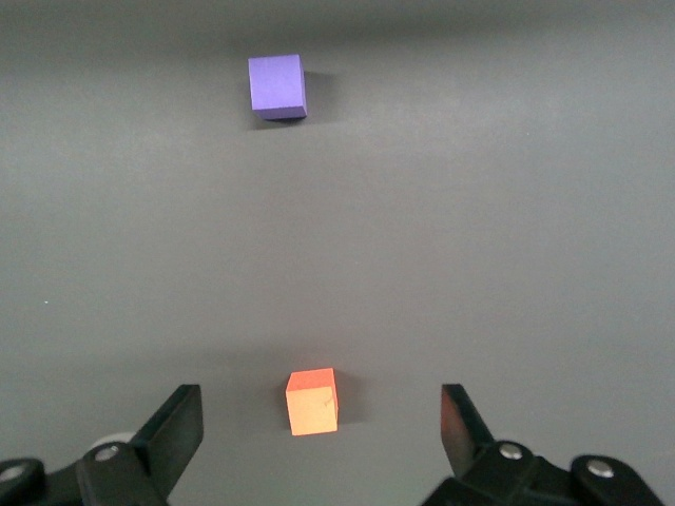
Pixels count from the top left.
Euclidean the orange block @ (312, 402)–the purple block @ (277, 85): 39.4 centimeters
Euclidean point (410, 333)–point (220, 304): 27.0 centimeters
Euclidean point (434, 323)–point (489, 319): 7.9 centimeters
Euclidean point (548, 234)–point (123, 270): 59.1 centimeters
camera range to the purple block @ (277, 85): 48.0 centimeters
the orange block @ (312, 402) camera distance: 52.5 centimeters
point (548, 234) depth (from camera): 55.7 centimeters
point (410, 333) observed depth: 57.5 centimeters
